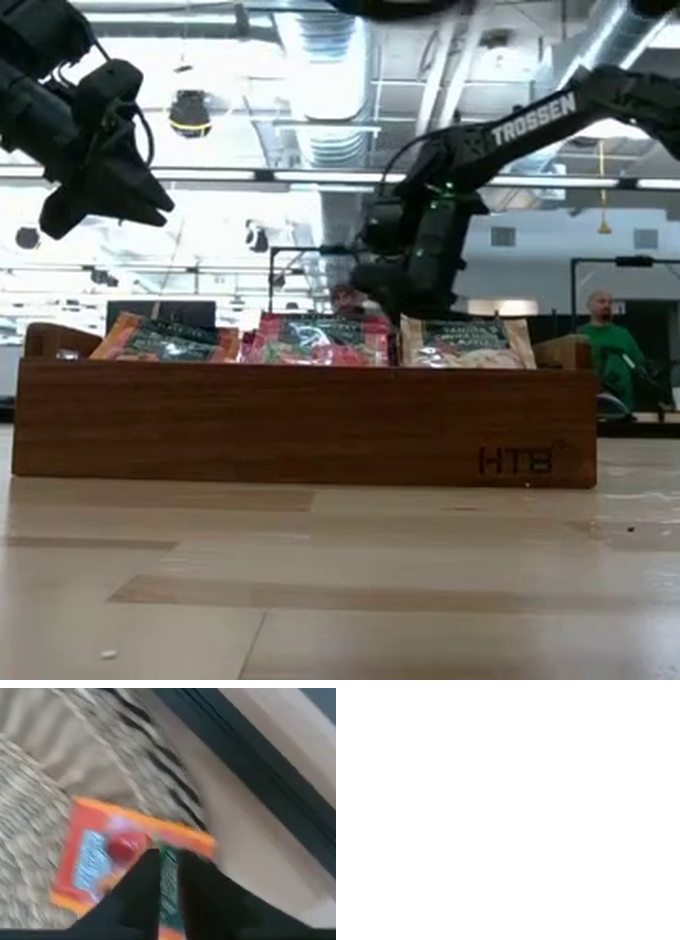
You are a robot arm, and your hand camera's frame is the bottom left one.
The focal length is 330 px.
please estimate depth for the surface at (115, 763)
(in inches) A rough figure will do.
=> 6 in
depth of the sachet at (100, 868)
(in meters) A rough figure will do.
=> 0.17 m
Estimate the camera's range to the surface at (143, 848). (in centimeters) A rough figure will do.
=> 16 cm
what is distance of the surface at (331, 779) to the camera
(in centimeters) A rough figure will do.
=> 15 cm
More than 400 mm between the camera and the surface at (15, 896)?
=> no
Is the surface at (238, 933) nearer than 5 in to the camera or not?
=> yes
